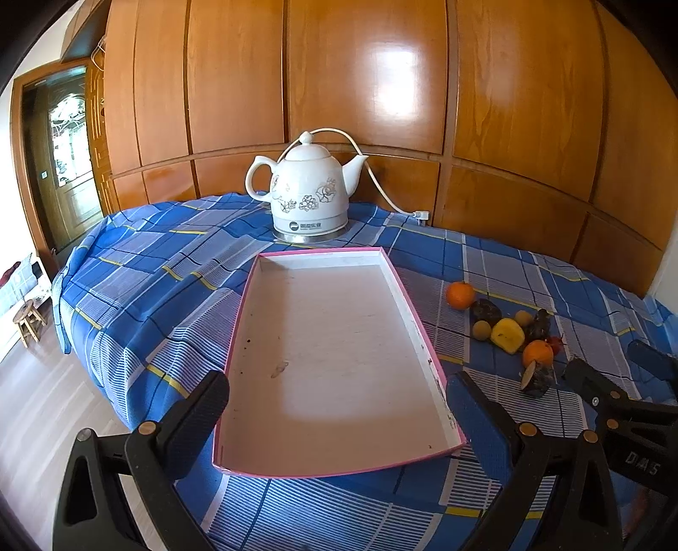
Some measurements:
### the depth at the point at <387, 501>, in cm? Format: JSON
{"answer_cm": 15.0}

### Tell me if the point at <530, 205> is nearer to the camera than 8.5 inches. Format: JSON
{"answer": false}

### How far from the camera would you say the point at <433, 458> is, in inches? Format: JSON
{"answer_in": 6.8}

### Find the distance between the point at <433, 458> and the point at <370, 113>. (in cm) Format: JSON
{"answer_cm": 61.2}

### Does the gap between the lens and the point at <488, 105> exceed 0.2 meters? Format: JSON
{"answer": true}

